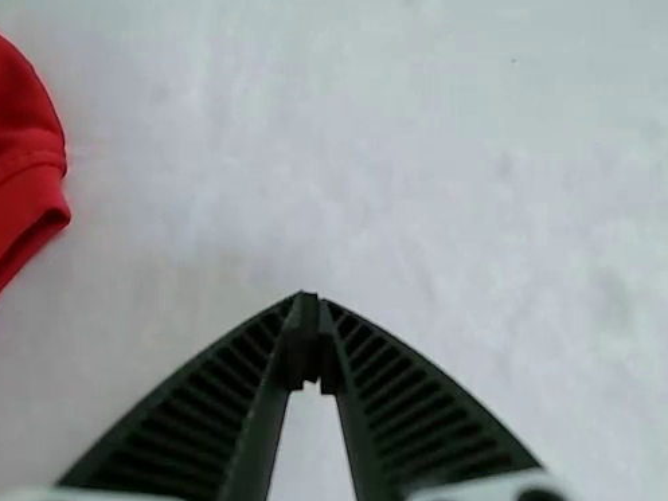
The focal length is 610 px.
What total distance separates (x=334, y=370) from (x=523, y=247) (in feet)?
0.237

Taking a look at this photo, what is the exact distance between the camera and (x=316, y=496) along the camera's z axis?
0.151 m

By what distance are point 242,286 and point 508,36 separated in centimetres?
10.5

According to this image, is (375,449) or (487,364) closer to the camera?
(375,449)

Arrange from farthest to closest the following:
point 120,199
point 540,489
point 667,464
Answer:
point 120,199 > point 667,464 > point 540,489

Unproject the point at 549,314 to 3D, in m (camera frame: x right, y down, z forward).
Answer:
(0.055, 0.017, 0.157)

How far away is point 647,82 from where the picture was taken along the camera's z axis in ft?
0.552

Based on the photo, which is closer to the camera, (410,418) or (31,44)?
(410,418)

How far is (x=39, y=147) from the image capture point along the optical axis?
0.167 m

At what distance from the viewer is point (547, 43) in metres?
0.174

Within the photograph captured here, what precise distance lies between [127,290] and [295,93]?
0.073 m

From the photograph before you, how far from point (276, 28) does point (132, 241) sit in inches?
2.99

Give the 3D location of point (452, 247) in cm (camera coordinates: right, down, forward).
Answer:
(3.2, -0.1, 16.2)

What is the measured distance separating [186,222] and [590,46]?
4.97 inches

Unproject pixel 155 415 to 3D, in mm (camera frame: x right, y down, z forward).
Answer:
(-27, 25, 94)

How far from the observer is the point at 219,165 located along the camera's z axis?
0.173m

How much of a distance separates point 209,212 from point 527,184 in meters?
0.088

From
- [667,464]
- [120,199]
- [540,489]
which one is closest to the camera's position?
[540,489]

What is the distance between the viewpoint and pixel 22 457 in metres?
0.159

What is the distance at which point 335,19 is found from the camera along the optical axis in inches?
7.13

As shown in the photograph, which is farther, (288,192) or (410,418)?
(288,192)

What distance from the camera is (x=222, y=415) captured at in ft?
0.313

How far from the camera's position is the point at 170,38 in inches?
7.24
